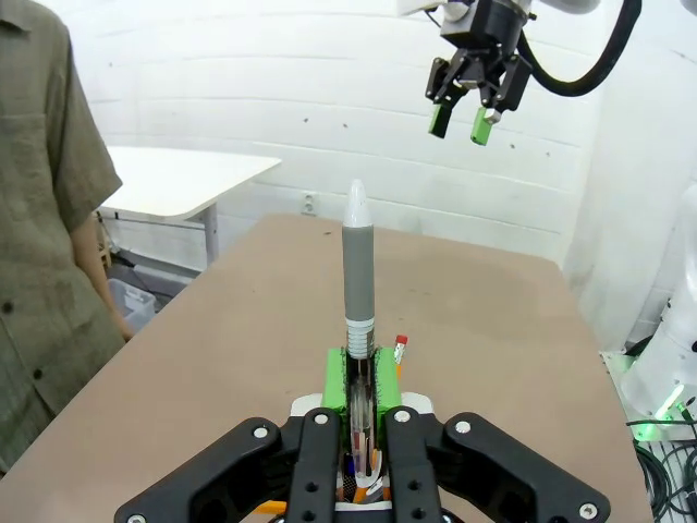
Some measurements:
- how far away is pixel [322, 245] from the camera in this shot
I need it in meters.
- Estimated at 0.67 meters.
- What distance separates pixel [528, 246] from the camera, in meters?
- 1.69 meters, roughly.
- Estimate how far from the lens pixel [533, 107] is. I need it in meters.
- Its depth is about 1.42 meters.
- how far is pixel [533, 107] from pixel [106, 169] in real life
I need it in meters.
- 1.54 meters
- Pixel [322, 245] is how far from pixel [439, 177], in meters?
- Approximately 1.14 meters.
